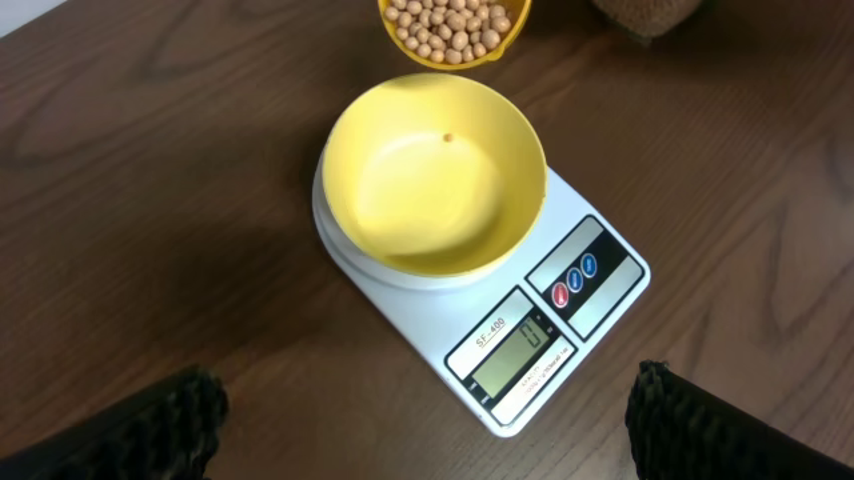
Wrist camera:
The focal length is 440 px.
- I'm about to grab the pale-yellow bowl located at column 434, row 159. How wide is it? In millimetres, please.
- Just about 121 millimetres.
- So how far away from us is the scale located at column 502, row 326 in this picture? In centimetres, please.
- The scale located at column 502, row 326 sits about 26.8 centimetres away.
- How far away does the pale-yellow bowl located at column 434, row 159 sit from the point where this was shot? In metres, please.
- Roughly 0.283 metres.
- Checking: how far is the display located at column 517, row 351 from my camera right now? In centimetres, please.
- The depth is 26.5 centimetres.
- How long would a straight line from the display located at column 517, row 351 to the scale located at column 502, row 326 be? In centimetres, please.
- They're about 1.8 centimetres apart.
